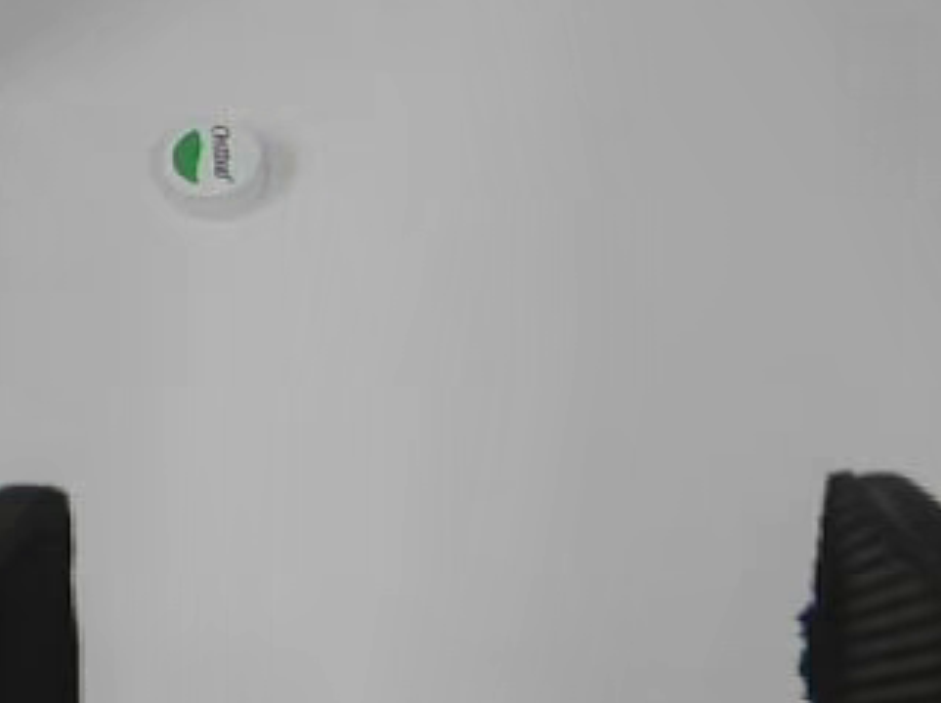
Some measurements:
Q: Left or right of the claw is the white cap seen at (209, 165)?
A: left
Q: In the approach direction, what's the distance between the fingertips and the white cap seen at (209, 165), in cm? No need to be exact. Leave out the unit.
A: 31
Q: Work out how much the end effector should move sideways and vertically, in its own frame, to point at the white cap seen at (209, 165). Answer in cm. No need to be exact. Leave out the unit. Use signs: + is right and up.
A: [-7, -7]
